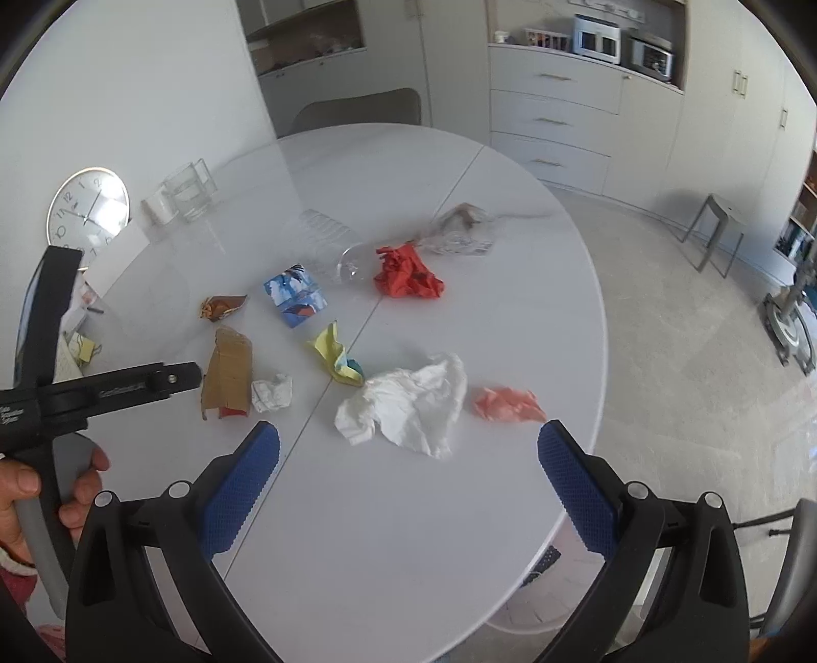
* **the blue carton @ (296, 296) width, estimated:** 2.0 inches.
